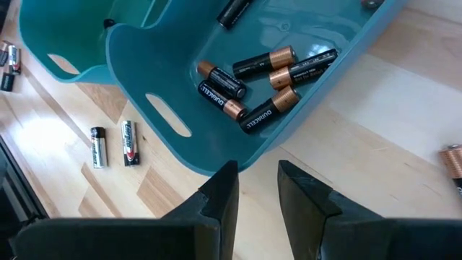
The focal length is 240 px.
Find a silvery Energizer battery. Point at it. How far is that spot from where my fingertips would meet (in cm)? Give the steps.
Where the fingertips would meet: pixel (255, 172), depth: about 10.9 cm
Silvery Energizer battery: pixel (128, 131), depth: about 25.3 cm
Forward = object depth - fingertip depth = 25.3 - 10.9 = 14.4 cm
Right of the fingertips: about -12.2 cm
Down from the fingertips: about -2.0 cm
Total distance = sqrt(forward^2 + right^2 + down^2) = sqrt(14.4^2 + (-12.2)^2 + (-2.0)^2) = 19.0 cm
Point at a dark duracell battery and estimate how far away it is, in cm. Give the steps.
Location: (305, 71)
Edges: (301, 61), (308, 79)
Size in the image = sqrt((308 - 301)^2 + (79 - 61)^2) = 19 px
Physical size: about 1.3 cm
Distance from the camera = focal length * physical size / size in the image = 240 * 1.3 / 19 = 16.4 cm
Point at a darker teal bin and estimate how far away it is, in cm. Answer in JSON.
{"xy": [154, 54], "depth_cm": 19.6}
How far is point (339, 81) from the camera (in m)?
0.17
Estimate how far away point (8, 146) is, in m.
0.41
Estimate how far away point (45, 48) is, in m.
0.23
